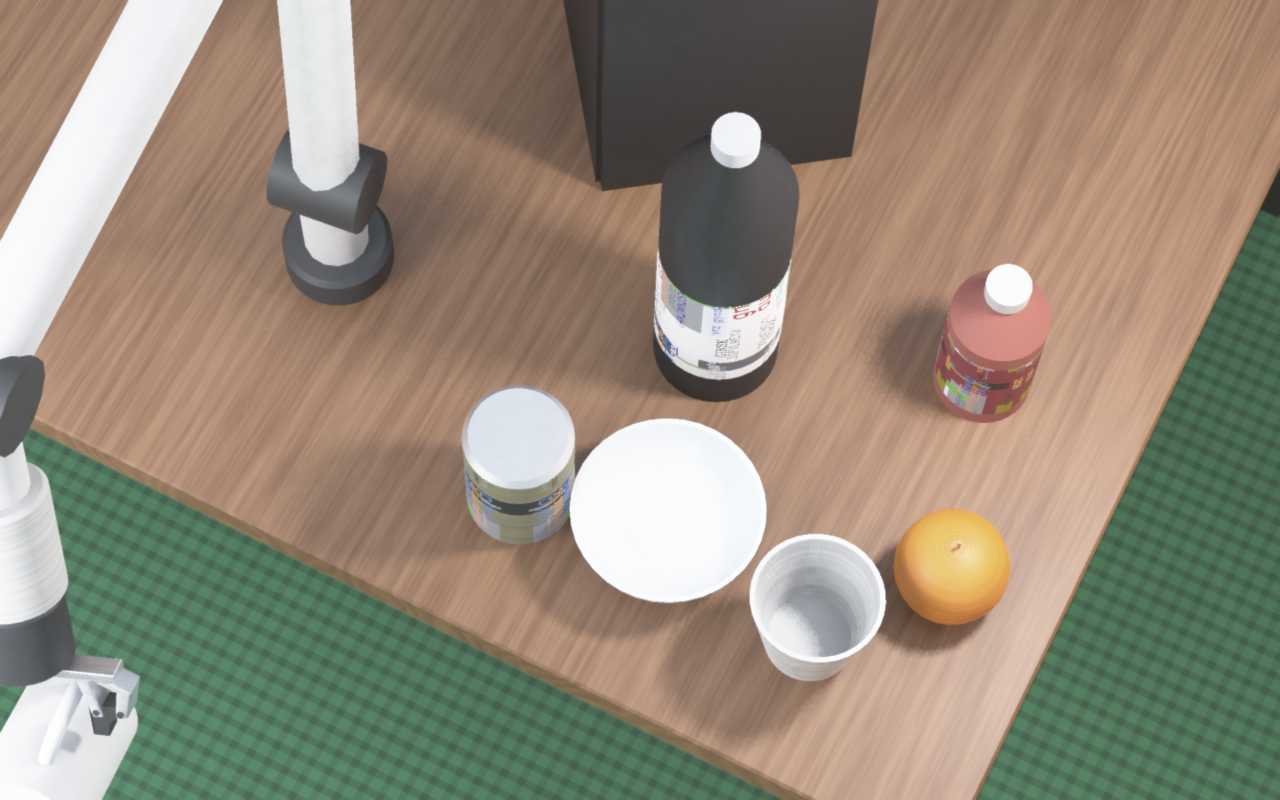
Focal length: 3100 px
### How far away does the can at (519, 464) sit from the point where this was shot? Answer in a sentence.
The can at (519, 464) lies at roughly 2.02 m from the camera.

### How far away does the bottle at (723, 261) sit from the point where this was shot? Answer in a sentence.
The bottle at (723, 261) lies at roughly 1.96 m from the camera.

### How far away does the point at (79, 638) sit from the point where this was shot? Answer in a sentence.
The point at (79, 638) lies at roughly 2.75 m from the camera.

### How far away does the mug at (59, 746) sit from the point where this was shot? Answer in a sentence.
The mug at (59, 746) lies at roughly 1.83 m from the camera.

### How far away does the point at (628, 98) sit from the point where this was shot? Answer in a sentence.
The point at (628, 98) lies at roughly 2.11 m from the camera.

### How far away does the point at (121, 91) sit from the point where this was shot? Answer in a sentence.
The point at (121, 91) lies at roughly 1.70 m from the camera.

